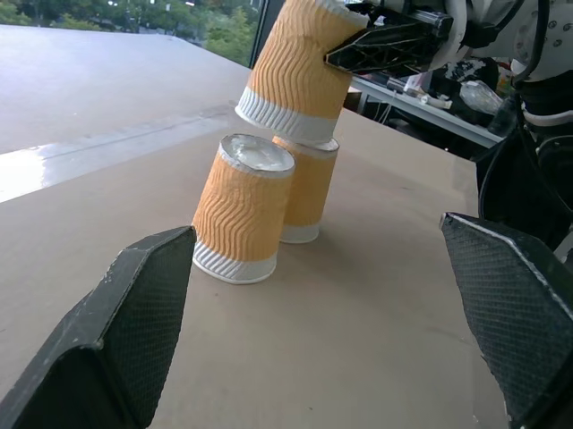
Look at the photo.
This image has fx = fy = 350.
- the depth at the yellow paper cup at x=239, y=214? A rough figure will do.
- That's 23cm.
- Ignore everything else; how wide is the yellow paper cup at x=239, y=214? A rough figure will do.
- That'd be about 6cm.
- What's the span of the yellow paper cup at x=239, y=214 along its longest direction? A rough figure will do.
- Around 10cm long.
